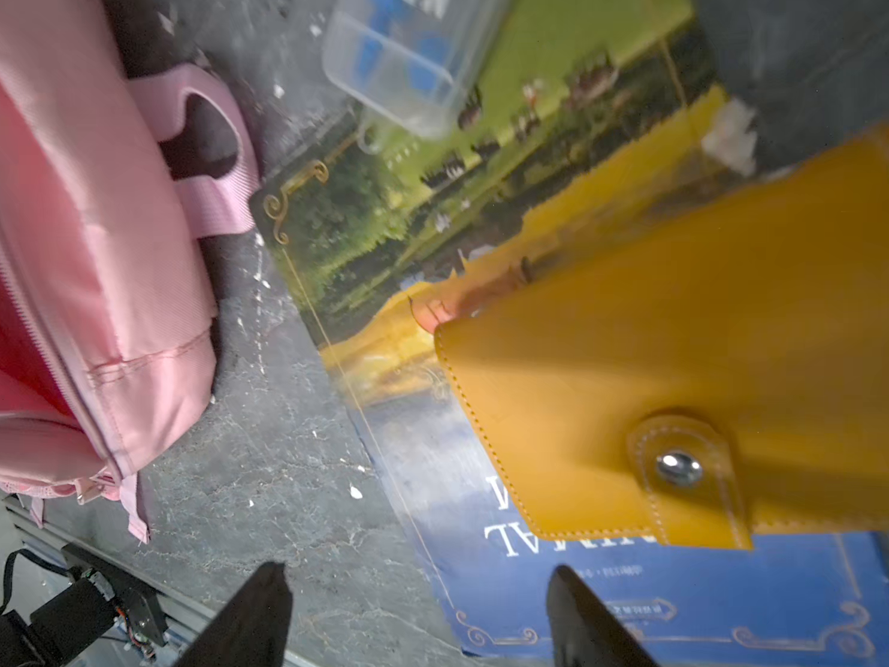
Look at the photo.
Input: What's the left/right, up/down, in/out move that gets the jaws onto the book at [407, 230]? Use centimeters.
Output: 0.2 to the left, 6.0 up, 7.9 forward
